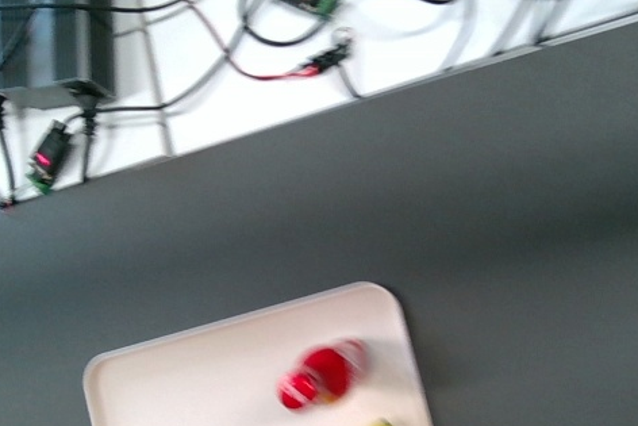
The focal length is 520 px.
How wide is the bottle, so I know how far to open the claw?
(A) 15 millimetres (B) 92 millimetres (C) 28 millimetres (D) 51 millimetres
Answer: D
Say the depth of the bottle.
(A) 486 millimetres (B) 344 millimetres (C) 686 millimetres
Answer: A
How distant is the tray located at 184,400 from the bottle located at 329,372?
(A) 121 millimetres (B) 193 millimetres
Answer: B
